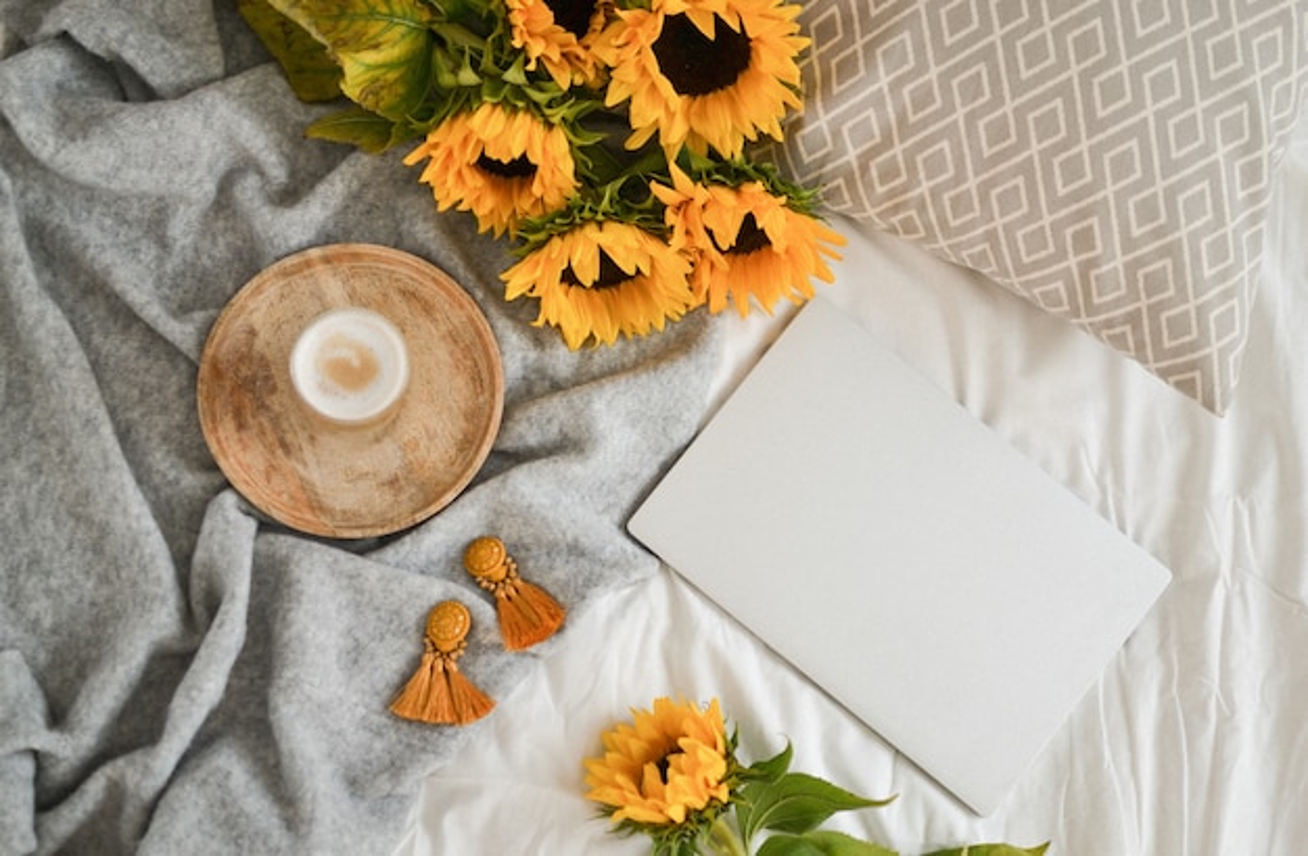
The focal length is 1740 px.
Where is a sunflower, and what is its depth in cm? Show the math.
Location: (602, 282)
Edge pixels: (502, 276), (688, 284)
Apparent size = √((688 - 502)² + (284 - 276)²) = 186 px
Real size ≈ 11.9 cm
Depth = focal length × real size / apparent size = 1740 × 11.9 / 186 = 111.3 cm
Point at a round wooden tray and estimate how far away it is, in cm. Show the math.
Location: (329, 452)
Edge pixels: (199, 410), (502, 381)
Apparent size = √((502 - 199)² + (410 - 381)²) = 304 px
Real size ≈ 20.4 cm
Depth = focal length × real size / apparent size = 1740 × 20.4 / 304 = 116.8 cm
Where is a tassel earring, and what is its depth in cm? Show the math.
Location: (444, 673)
Edge pixels: (437, 723), (450, 602)
Apparent size = √((450 - 437)² + (723 - 602)²) = 122 px
Real size ≈ 8.1 cm
Depth = focal length × real size / apparent size = 1740 × 8.1 / 122 = 115.5 cm
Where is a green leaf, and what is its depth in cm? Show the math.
Location: (795, 804)
Edge pixels: (738, 811), (893, 798)
Apparent size = √((893 - 738)² + (811 - 798)²) = 156 px
Real size ≈ 10.1 cm
Depth = focal length × real size / apparent size = 1740 × 10.1 / 156 = 112.7 cm
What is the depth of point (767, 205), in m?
1.077
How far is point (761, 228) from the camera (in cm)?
109.3
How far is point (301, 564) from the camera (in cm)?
115.7
